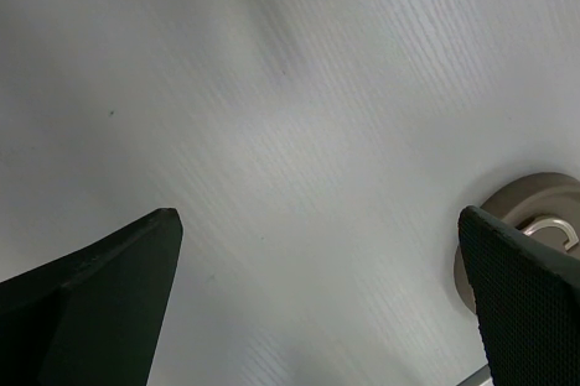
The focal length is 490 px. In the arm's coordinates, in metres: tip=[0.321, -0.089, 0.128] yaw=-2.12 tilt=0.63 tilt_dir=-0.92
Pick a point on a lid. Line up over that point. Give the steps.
Lid: pixel (552, 207)
Spot straight below the gripper: (262, 134)
Offset right in the image ~ 0.183 m
Offset up in the image ~ -0.059 m
Image right, in the arm's axes = (cos(yaw), sin(yaw)) = (cos(-2.12), sin(-2.12)) = (-0.522, -0.853)
Image up, in the arm's axes = (-sin(yaw), cos(yaw)) = (0.853, -0.522)
Move = offset right * image right + offset up * image up = 0.183 * (-0.522, -0.853) + (-0.059) * (0.853, -0.522) = (-0.146, -0.125) m
Target = tip + move = (0.321, -0.089) + (-0.146, -0.125) = (0.175, -0.214) m
Length of the move = sqrt((-0.146)**2 + (-0.125)**2) = 0.192 m
Lined up before moving (within 0.02 m)? 0.192 >= 0.02, so no
